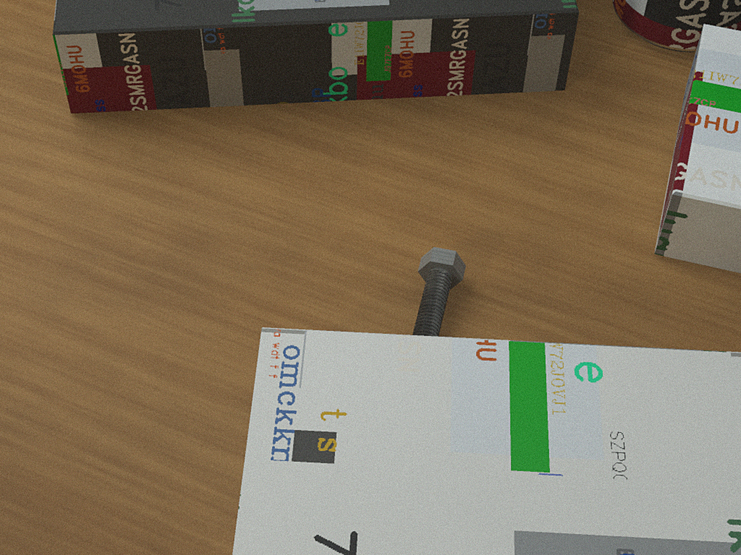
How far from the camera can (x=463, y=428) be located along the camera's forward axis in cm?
34.3

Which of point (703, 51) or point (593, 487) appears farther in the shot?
point (703, 51)

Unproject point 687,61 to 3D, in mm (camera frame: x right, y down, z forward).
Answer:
(117, -80, 476)

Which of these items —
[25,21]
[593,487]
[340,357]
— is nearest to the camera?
[593,487]

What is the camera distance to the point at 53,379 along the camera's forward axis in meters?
0.385

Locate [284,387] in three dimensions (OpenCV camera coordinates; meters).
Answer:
(-0.023, 0.030, 0.350)

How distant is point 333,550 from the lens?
1.051 ft

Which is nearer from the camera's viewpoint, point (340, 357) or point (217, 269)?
point (340, 357)

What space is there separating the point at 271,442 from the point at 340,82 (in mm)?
160

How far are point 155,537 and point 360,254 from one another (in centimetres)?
11.6

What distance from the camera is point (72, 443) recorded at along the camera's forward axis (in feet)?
1.218

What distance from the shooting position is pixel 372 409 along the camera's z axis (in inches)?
13.63

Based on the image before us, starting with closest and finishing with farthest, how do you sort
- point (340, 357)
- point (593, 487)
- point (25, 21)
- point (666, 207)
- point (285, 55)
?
1. point (593, 487)
2. point (340, 357)
3. point (666, 207)
4. point (285, 55)
5. point (25, 21)

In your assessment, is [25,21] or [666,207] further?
[25,21]

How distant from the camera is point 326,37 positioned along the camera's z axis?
1.427 feet

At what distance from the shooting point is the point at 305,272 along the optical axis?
1.350ft

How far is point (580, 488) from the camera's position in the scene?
1.090 feet

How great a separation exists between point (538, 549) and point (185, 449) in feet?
0.357

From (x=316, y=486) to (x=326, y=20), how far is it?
171 mm

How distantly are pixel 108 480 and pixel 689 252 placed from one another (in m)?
0.194

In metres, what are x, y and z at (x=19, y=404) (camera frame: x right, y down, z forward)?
(-0.103, 0.037, 0.379)

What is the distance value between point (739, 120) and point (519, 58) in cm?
8.0

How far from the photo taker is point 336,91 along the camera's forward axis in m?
0.455
